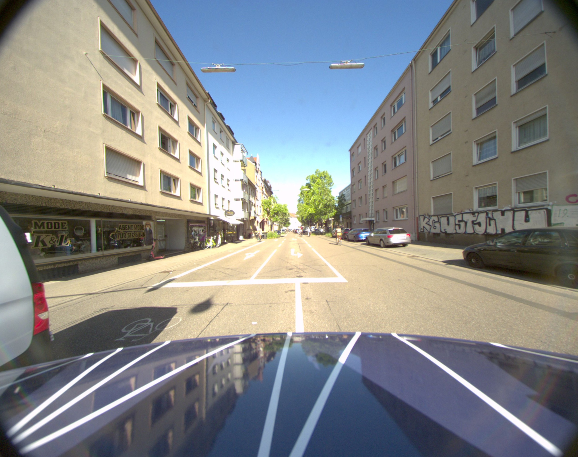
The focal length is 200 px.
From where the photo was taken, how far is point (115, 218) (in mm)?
9486

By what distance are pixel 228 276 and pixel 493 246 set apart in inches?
356

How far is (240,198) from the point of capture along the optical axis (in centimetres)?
2902

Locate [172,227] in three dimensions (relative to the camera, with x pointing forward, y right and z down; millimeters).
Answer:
(15397, -8920, -275)

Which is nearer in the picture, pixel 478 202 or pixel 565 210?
pixel 565 210

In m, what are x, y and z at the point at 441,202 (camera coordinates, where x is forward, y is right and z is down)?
(14.94, 11.15, -2.08)

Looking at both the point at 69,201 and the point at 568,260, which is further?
the point at 69,201

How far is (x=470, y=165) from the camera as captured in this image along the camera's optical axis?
1232 centimetres

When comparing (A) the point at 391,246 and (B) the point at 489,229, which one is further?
(A) the point at 391,246

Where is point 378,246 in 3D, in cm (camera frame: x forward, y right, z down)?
(1680, 732, 129)

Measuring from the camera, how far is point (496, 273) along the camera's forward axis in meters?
6.91

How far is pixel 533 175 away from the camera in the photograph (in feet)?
29.9

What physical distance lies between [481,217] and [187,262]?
17.0 metres

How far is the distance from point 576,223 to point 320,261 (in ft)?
32.6

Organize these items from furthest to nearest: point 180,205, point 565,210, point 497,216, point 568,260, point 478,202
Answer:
point 180,205, point 478,202, point 497,216, point 565,210, point 568,260

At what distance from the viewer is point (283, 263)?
392 inches

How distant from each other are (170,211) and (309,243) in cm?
1356

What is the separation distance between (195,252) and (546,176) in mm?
20205

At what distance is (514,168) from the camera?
9.90m

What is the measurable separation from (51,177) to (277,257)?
9714mm

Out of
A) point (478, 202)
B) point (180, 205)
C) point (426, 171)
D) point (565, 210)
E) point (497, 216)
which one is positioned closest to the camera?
point (565, 210)

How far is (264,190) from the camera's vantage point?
5981cm

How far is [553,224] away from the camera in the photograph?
844 centimetres
